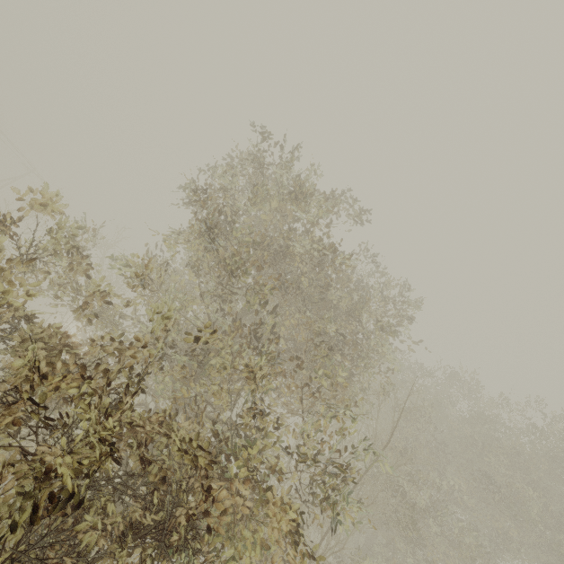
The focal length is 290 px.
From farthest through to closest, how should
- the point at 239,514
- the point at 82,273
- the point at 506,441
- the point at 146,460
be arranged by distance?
1. the point at 506,441
2. the point at 82,273
3. the point at 239,514
4. the point at 146,460

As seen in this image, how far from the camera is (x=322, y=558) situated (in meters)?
3.77

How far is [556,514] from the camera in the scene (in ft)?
38.6

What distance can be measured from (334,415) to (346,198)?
6039mm

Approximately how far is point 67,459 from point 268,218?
4920 mm

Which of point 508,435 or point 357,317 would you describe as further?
point 508,435

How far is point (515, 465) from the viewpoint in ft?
37.8

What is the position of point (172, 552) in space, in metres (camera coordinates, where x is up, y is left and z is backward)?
(-3.30, 1.32, -3.50)

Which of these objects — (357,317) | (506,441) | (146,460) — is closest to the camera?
(146,460)

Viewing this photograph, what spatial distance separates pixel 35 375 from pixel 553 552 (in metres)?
16.9

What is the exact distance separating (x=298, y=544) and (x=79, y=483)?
108 inches

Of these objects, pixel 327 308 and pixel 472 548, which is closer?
pixel 327 308

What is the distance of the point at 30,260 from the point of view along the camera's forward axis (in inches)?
129

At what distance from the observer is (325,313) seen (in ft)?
22.6

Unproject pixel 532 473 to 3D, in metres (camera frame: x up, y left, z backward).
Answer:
(-7.58, -9.90, -11.33)

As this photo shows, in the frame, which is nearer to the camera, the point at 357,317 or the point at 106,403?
the point at 106,403

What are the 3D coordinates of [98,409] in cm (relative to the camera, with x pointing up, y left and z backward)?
(-114, 164, -257)

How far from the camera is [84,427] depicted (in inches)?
90.1

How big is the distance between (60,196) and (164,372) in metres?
2.95

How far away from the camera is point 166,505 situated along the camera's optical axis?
10.3ft

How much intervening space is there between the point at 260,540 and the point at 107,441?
2.43 metres

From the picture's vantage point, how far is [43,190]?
389 centimetres

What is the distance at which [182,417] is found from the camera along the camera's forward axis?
3861mm
